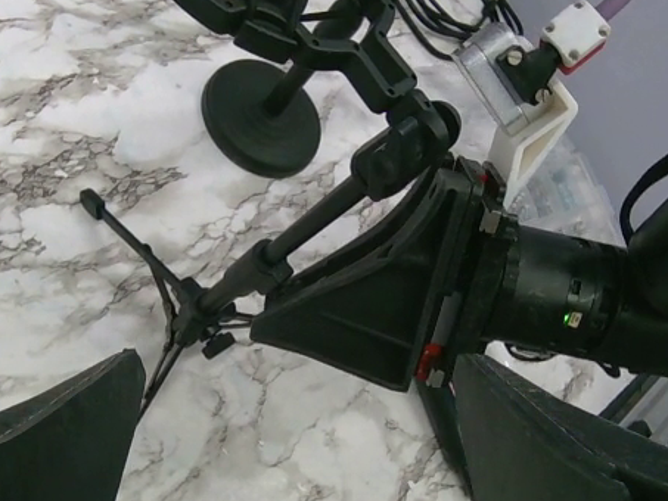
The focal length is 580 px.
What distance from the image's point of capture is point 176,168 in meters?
0.454

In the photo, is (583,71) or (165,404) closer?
(165,404)

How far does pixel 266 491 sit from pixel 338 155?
30.8 cm

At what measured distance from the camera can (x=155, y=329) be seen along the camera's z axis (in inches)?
15.62

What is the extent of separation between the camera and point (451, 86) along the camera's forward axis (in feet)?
2.277

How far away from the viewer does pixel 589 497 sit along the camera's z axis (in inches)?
2.99

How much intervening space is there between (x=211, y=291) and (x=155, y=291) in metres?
0.096

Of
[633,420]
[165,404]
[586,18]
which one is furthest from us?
[633,420]

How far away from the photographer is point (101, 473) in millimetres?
117

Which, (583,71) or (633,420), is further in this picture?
(583,71)

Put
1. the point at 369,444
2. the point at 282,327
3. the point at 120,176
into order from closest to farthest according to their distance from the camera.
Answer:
the point at 282,327
the point at 120,176
the point at 369,444

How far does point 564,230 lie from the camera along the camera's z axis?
0.712m

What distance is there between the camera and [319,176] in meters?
0.530

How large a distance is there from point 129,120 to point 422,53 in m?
0.372

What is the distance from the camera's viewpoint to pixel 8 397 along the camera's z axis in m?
0.333

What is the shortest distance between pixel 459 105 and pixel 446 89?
0.024 m

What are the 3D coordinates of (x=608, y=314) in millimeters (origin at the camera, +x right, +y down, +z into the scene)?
(119, 28, 250)

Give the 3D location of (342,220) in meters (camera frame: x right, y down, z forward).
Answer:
(0.008, -0.027, 0.529)

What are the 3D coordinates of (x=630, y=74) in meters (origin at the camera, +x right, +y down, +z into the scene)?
(0.375, -0.222, 0.750)

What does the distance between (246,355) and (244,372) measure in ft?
0.042

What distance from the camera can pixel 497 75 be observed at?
23.4 centimetres

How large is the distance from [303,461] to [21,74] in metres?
0.345
